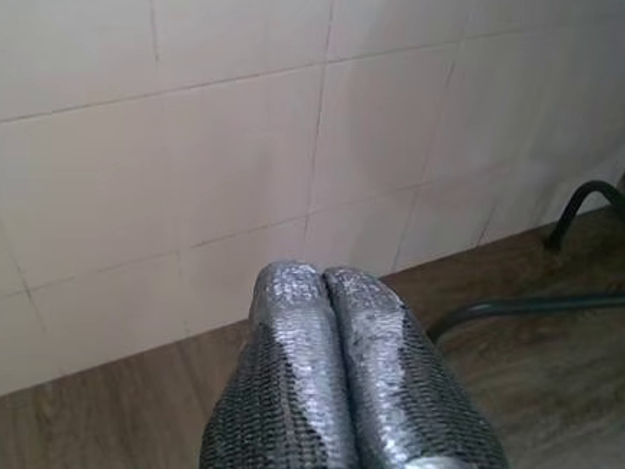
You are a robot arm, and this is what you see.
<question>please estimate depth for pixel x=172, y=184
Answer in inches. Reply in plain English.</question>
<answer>The distance from the camera to pixel x=172, y=184 is 26.9 inches.</answer>
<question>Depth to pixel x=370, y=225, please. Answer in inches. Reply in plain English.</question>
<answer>The photo places pixel x=370, y=225 at a depth of 36.0 inches.</answer>
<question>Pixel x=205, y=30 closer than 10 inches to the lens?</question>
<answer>No</answer>
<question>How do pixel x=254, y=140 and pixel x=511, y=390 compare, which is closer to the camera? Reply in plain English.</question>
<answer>Pixel x=254, y=140 and pixel x=511, y=390 differ in depth, and the closer of them is pixel x=254, y=140.</answer>
